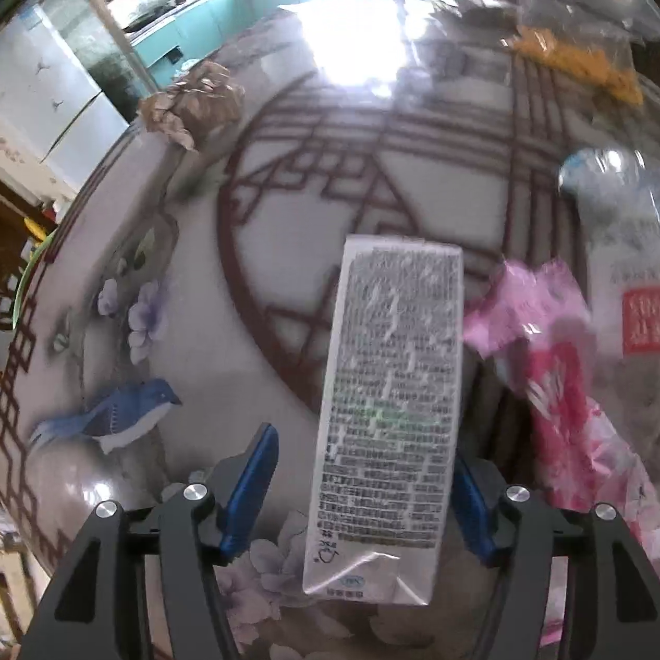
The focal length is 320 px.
the milk carton camera range:
3 inches
